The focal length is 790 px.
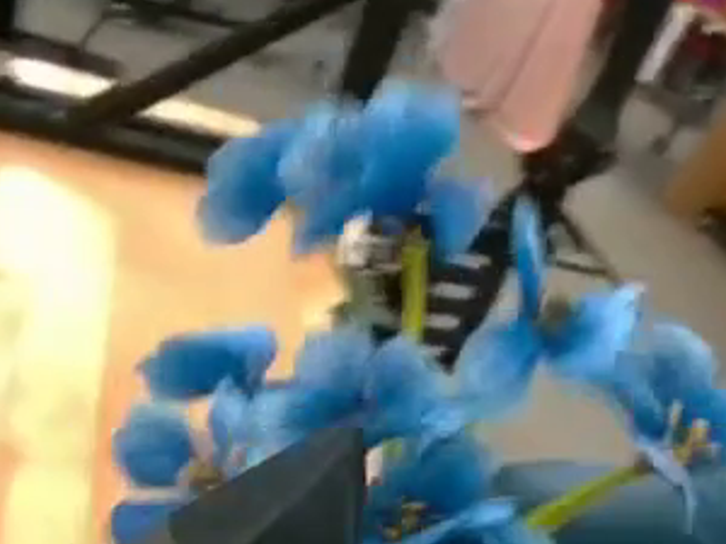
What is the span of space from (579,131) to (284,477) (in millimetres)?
809

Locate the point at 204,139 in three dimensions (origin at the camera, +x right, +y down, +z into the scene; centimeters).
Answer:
(-15.5, -13.3, 84.9)

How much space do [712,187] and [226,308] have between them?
414.7cm

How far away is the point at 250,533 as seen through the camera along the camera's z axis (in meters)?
0.074

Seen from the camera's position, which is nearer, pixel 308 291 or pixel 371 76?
pixel 308 291

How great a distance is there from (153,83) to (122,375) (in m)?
0.331

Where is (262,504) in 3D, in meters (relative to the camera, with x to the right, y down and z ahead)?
(-0.010, 0.023, 0.080)

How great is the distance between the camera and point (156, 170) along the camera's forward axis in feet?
2.596

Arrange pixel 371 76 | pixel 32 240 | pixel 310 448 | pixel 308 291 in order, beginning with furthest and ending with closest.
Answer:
pixel 371 76 > pixel 308 291 > pixel 32 240 > pixel 310 448

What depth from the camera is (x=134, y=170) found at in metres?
0.776

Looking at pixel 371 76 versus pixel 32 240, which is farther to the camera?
pixel 371 76

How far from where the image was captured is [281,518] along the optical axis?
0.078m

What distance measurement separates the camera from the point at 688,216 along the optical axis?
4328mm

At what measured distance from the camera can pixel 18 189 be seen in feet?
2.249

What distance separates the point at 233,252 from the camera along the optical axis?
710mm

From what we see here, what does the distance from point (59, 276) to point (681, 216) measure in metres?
4.299

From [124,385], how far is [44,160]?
0.972 ft

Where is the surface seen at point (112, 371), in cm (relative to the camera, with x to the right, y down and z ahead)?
(-15.7, 6.5, 53.3)

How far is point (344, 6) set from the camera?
0.747m

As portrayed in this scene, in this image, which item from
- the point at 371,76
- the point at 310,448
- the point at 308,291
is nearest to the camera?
the point at 310,448

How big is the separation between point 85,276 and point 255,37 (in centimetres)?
27.6

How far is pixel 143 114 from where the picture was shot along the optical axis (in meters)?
0.831
